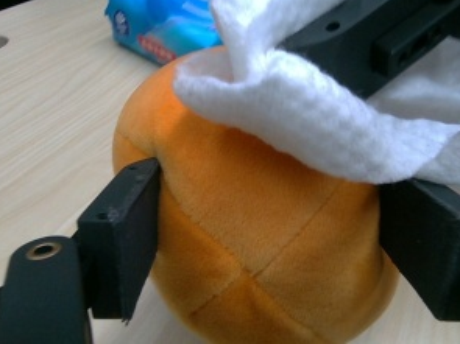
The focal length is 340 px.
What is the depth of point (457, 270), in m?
0.07
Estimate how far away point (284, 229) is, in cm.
7.9
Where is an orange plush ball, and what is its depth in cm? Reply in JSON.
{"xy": [273, 273], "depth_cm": 7.8}
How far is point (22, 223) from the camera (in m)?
0.21
